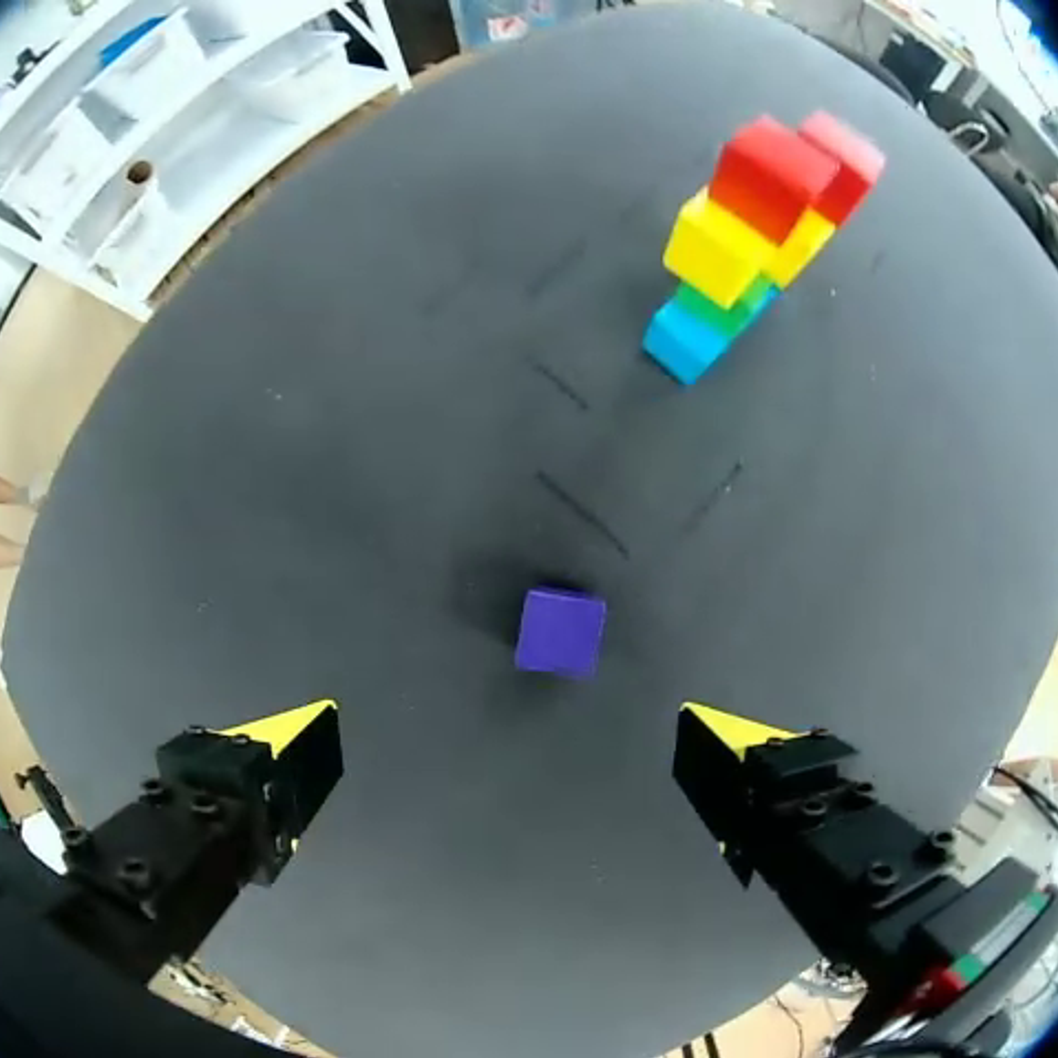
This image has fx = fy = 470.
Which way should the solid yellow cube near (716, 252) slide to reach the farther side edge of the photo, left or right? Left
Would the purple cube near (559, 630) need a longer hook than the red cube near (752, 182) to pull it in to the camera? Yes
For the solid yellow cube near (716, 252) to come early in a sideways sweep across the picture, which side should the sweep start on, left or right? Right
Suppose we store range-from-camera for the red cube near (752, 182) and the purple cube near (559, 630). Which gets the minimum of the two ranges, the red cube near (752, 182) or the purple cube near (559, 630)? The red cube
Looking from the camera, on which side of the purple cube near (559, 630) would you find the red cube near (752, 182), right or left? Right
